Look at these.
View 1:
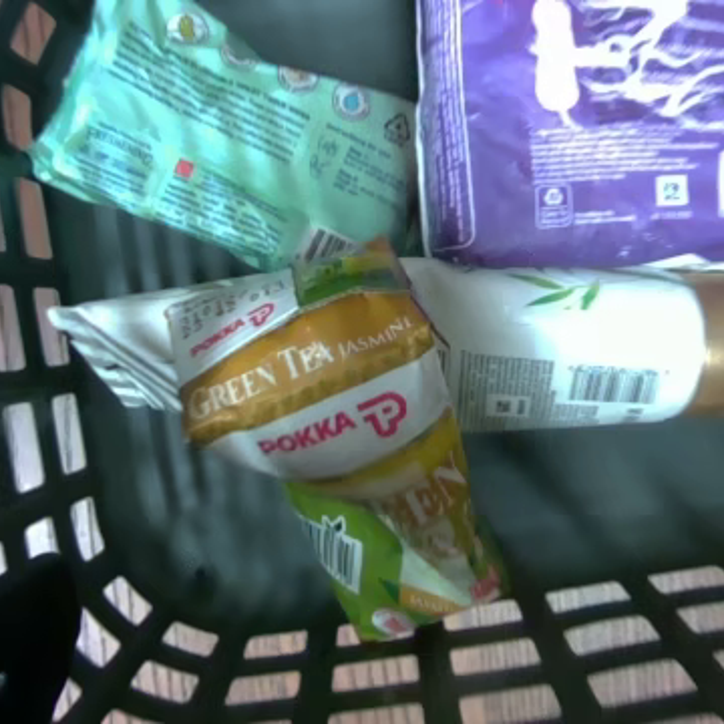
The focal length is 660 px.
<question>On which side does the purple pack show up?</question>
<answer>Right</answer>
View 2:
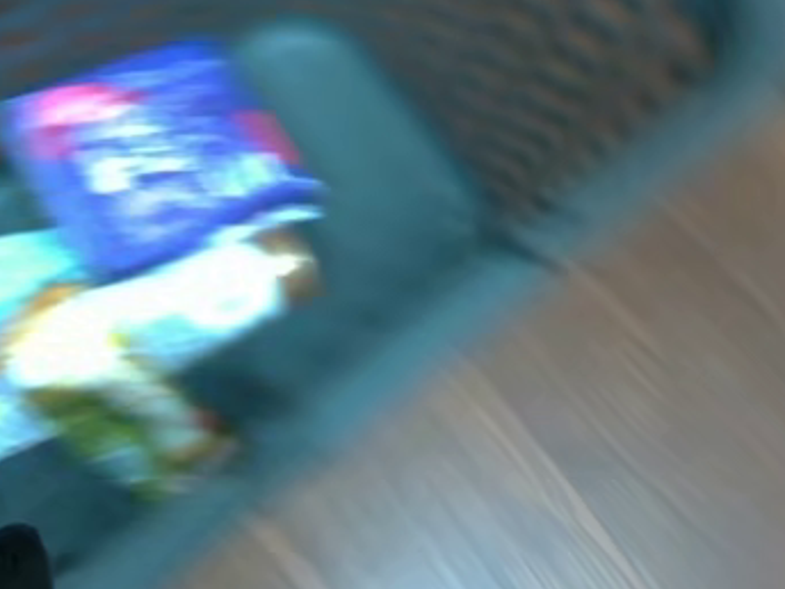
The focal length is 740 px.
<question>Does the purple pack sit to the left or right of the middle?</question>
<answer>Left</answer>
